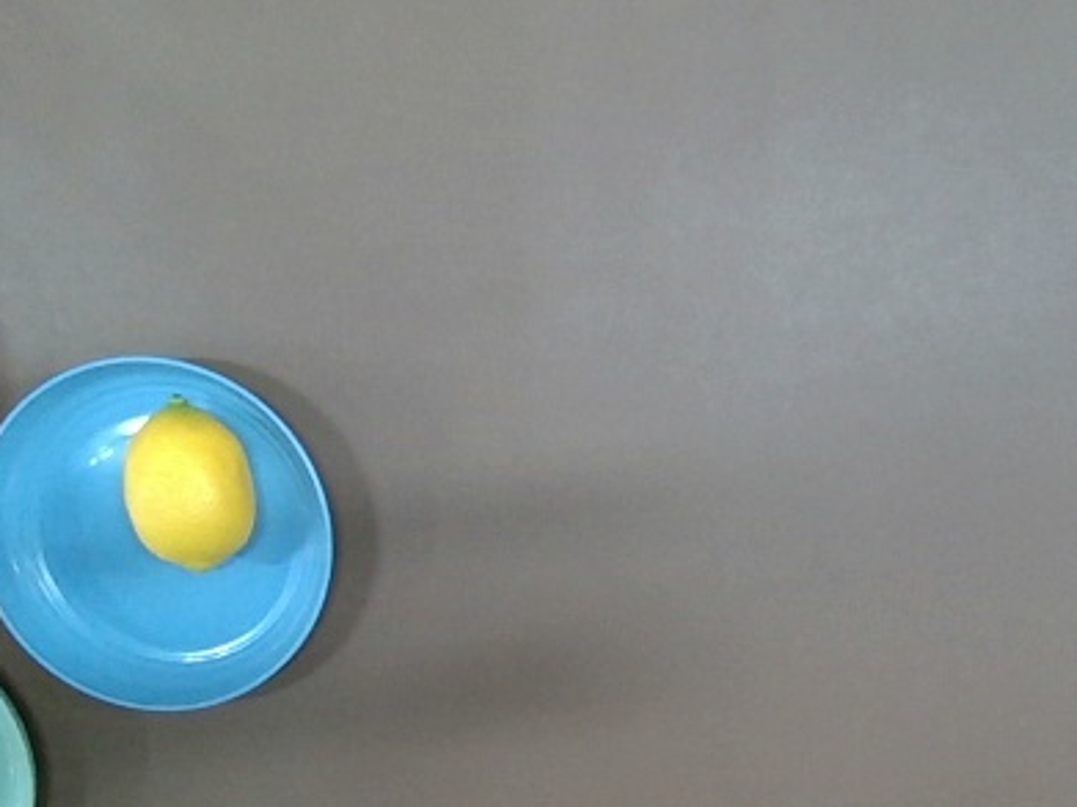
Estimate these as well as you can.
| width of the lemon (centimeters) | 7.1 |
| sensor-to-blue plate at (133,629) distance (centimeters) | 60.4 |
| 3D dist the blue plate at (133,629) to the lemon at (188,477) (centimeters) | 11.7 |
